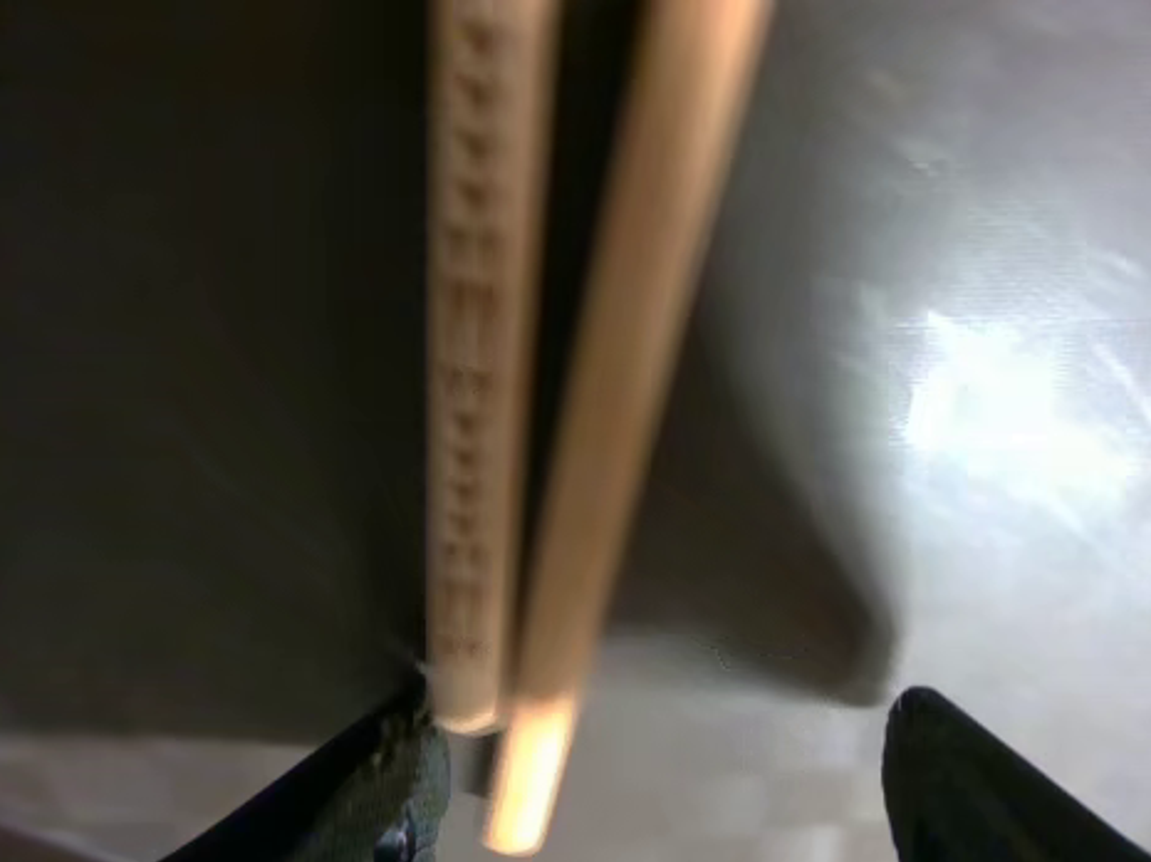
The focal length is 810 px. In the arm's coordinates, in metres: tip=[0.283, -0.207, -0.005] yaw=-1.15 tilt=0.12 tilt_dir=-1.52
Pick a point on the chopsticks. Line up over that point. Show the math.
Chopsticks: pixel (597, 372)
Where the gripper would land: (650, 725)
Offset right in the image ≈ -0.006 m
Offset up in the image ≈ 0.046 m
Image right, in the arm's axes = (cos(yaw), sin(yaw)) = (cos(-1.15), sin(-1.15)) = (0.408, -0.913)
Image up, in the arm's axes = (-sin(yaw), cos(yaw)) = (0.913, 0.408)
Move = offset right * image right + offset up * image up = -0.006 * (0.408, -0.913) + 0.046 * (0.913, 0.408) = (0.040, 0.024) m
Goal = tip + move = (0.283, -0.207) + (0.040, 0.024) = (0.323, -0.183) m
Distance to move = sqrt(0.040^2 + 0.024^2) = 0.047 m
Lined up already (within 0.02 m)? 0.047 >= 0.02, so no
